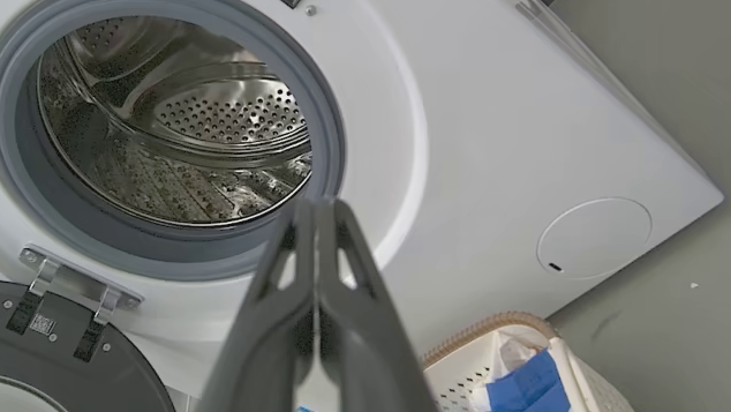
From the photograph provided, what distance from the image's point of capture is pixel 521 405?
1.792 ft

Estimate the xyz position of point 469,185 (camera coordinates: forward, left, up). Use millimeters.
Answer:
(544, -96, 20)

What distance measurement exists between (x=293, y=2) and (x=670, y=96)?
1.742ft

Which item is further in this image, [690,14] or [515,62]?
[690,14]

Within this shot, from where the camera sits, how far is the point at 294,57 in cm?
46.8

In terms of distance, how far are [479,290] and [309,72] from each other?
0.31 meters

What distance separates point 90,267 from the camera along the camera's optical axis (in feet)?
2.02

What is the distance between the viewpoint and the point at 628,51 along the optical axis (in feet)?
2.76

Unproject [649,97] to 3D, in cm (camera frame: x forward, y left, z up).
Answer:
(76.6, -36.5, 14.1)

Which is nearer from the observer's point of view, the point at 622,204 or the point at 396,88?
the point at 396,88

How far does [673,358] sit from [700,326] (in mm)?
40

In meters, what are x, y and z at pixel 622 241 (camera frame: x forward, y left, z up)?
(0.610, -0.260, -0.036)

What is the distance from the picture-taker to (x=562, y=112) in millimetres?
501

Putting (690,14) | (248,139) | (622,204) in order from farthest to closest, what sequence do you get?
(248,139), (690,14), (622,204)

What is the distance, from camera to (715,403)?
0.53 m

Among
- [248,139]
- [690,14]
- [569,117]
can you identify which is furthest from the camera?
[248,139]

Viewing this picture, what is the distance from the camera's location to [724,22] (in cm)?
72.6

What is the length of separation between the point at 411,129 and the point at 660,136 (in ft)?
0.72

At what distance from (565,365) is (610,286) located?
0.22 meters

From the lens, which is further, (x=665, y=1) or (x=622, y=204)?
(x=665, y=1)

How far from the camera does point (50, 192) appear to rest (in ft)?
1.85

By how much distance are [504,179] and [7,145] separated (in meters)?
0.47

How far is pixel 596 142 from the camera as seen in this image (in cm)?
52.4
